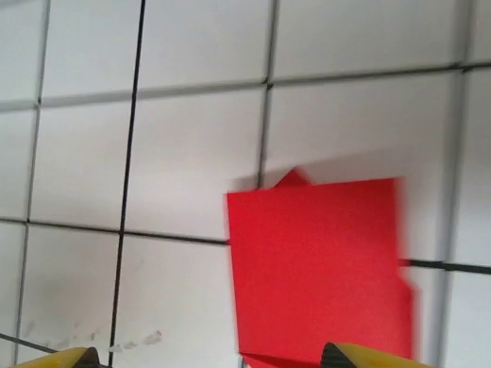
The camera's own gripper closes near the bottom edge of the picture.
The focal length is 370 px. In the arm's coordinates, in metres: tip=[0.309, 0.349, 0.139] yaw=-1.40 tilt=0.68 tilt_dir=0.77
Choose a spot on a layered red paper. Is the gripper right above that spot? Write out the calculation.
Layered red paper: pixel (317, 280)
Going straight down, the gripper lands at: (302, 304)
Offset right in the image ≈ 0.008 m
Offset up in the image ≈ 0.014 m
Image right, in the arm's axes = (cos(yaw), sin(yaw)) = (cos(-1.40), sin(-1.40)) = (0.170, -0.985)
Image up, in the arm's axes = (-sin(yaw), cos(yaw)) = (0.985, 0.170)
Move = offset right * image right + offset up * image up = 0.008 * (0.170, -0.985) + 0.014 * (0.985, 0.170) = (0.015, -0.005) m
Goal = tip + move = (0.309, 0.349) + (0.015, -0.005) = (0.324, 0.344) m
Length of the move = sqrt(0.015^2 + (-0.005)^2) = 0.016 m
Lined up (within 0.02 m)? 0.016 < 0.02, so yes
